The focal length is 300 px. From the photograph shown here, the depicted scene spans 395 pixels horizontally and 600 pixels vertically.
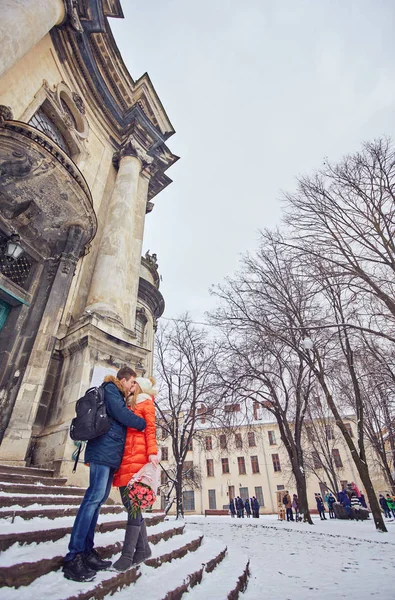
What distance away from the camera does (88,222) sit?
8.21 meters

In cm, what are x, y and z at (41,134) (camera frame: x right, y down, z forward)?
(-329, -349, 642)

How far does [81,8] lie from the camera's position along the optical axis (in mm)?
10383

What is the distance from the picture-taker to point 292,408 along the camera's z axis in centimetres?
2256

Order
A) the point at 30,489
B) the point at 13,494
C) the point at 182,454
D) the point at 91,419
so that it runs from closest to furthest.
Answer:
the point at 91,419 < the point at 13,494 < the point at 30,489 < the point at 182,454

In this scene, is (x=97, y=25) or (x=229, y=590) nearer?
(x=229, y=590)

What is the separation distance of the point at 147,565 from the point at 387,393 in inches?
460

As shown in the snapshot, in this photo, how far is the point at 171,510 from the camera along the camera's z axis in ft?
139

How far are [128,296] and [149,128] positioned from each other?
8.54m

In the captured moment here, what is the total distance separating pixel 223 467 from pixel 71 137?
146ft

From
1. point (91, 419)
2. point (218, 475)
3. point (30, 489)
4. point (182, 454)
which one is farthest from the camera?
point (218, 475)

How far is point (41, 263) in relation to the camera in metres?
8.28

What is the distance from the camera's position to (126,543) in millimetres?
2646

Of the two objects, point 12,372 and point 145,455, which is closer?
point 145,455

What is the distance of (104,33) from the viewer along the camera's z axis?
11945 millimetres

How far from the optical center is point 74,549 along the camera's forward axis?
235cm

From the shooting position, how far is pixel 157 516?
5.53 meters

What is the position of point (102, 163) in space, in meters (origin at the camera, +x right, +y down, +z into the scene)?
(-3.79, -5.45, 12.15)

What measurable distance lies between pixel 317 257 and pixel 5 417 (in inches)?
379

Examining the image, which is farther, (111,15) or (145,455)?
(111,15)

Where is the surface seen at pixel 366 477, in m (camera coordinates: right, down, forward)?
(5.84, 6.13, 10.51)

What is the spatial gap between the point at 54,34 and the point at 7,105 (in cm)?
476

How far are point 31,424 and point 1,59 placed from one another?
23.5 feet
